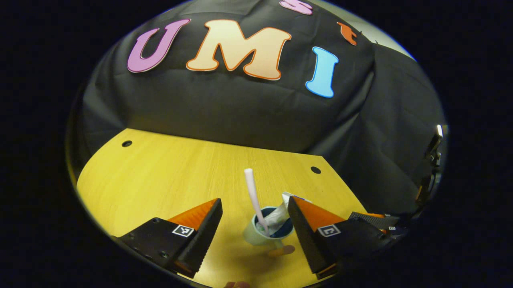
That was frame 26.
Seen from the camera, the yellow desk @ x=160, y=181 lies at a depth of 11.4 inches.
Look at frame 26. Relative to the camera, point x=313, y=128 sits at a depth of 23.1 inches.
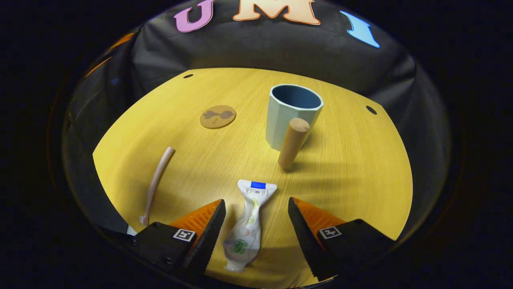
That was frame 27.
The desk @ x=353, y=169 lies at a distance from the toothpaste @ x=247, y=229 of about 8.2 inches.
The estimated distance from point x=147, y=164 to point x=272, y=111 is 10.2 inches.
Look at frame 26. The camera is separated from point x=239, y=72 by 15.6 inches.
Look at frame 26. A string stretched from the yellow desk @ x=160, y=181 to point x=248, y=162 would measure 12.7 inches.
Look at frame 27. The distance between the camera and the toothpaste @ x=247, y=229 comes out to 4.8 inches.
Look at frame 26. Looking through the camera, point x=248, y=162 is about 19.0 inches away.
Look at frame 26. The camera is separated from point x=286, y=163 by 21.4 inches.
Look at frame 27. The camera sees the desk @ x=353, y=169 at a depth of 7.3 inches.
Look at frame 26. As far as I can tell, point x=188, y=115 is 18.3 inches from the camera.
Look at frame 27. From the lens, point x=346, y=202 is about 5.9 inches away.
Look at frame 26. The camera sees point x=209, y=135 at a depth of 21.5 inches.
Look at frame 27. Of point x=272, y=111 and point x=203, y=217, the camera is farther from point x=272, y=111.
